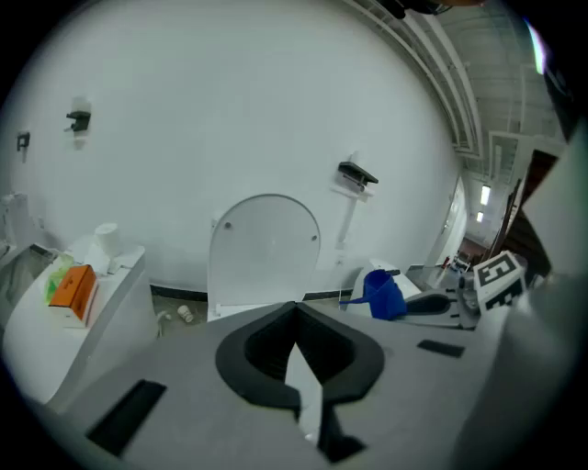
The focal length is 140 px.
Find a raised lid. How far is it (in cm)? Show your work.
Location: (264, 251)
Endpoints: (210, 249), (319, 249)
Size in the image = 319 - 210 = 109 px
True size ≈ 34.1 cm
Depth = focal length × true size / size in the image = 140 × 34.1 / 109 = 43.8 cm
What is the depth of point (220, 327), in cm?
6.6
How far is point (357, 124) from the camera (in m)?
0.68
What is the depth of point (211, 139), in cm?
51.1
